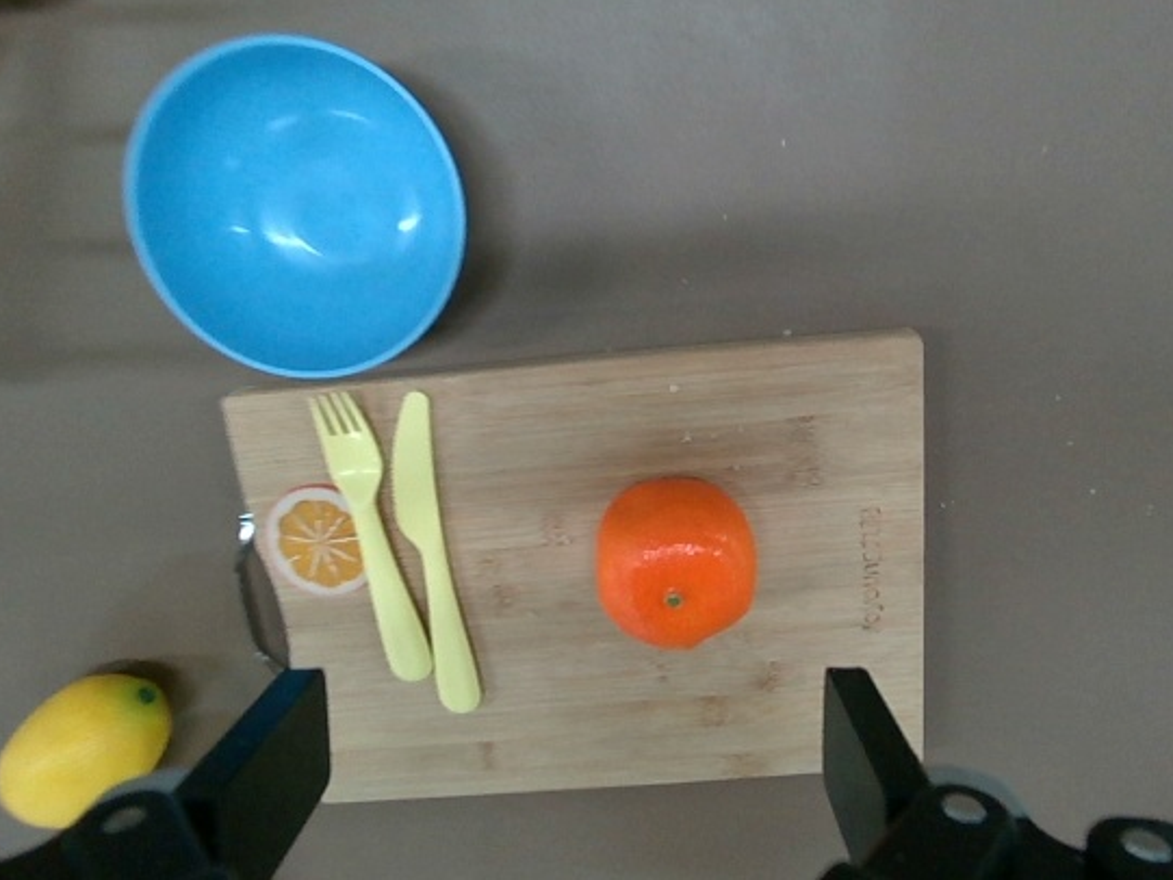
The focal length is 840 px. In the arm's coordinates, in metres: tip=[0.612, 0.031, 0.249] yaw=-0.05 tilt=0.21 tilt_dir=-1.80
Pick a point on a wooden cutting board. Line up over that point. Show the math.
Wooden cutting board: pixel (798, 436)
Where the gripper would land: (626, 358)
Gap right in the image ≈ 0.080 m
Gap up in the image ≈ -0.038 m
Image right, in the arm's axes = (cos(yaw), sin(yaw)) = (cos(-0.05), sin(-0.05)) = (0.999, -0.050)
Image up, in the arm's axes = (-sin(yaw), cos(yaw)) = (0.050, 0.999)
Move = gap right × image right + gap up × image up = 0.080 × (0.999, -0.050) + (-0.038) × (0.050, 0.999) = (0.078, -0.042) m
Target = tip + move = (0.612, 0.031) + (0.078, -0.042) = (0.690, -0.011) m
Distance to move = √(0.078² + (-0.042)²) = 0.089 m
Lined up before the move (within 0.02 m)? 0.089 ≥ 0.02, so no
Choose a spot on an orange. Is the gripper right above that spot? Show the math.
Orange: pixel (673, 562)
Where the gripper would land: (626, 358)
Gap right in the image ≈ 0.021 m
Gap up in the image ≈ -0.071 m
Image right, in the arm's axes = (cos(yaw), sin(yaw)) = (cos(-0.05), sin(-0.05)) = (0.999, -0.050)
Image up, in the arm's axes = (-sin(yaw), cos(yaw)) = (0.050, 0.999)
Move = gap right × image right + gap up × image up = 0.021 × (0.999, -0.050) + (-0.071) × (0.050, 0.999) = (0.017, -0.072) m
Target = tip + move = (0.612, 0.031) + (0.017, -0.072) = (0.629, -0.041) m
Distance to move = √(0.017² + (-0.072)²) = 0.074 m
Lined up (within 0.02 m)? 0.074 ≥ 0.02, so no
